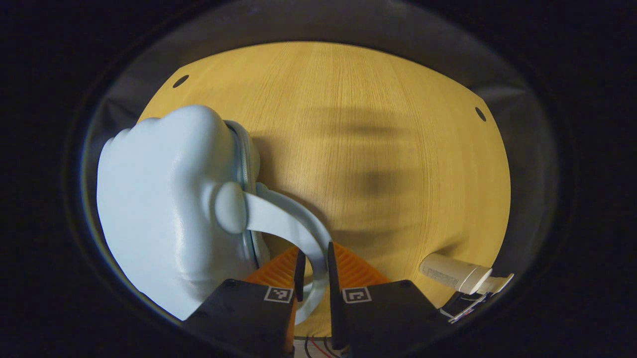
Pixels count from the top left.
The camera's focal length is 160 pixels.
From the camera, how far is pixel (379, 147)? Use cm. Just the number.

18.3

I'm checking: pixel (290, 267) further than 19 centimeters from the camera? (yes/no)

No.

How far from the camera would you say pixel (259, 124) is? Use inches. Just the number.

7.3

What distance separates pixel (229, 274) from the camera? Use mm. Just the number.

83

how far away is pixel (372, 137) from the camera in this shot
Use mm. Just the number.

184

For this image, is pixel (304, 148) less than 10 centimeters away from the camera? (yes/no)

No.

